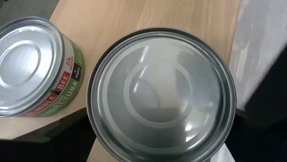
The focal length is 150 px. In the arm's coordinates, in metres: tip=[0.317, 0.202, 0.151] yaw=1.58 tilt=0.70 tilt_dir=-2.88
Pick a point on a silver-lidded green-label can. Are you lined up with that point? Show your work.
Silver-lidded green-label can: at (31, 71)
Where the gripper would land if lowered straight down: (158, 107)
Error right in the image ≈ -0.082 m
Error up in the image ≈ 0.022 m
Image right, in the arm's axes = (cos(yaw), sin(yaw)) = (cos(1.58), sin(1.58)) = (-0.009, 1.000)
Image up, in the arm's axes = (-sin(yaw), cos(yaw)) = (-1.000, -0.009)
Move = error right × image right + error up × image up = -0.082 × (-0.009, 1.000) + 0.022 × (-1.000, -0.009) = (-0.021, -0.082) m
Target = tip + move = (0.317, 0.202) + (-0.021, -0.082) = (0.296, 0.120) m
Distance to move = √((-0.021)² + (-0.082)²) = 0.085 m
Lined up (within 0.02 m)? 0.085 ≥ 0.02, so no
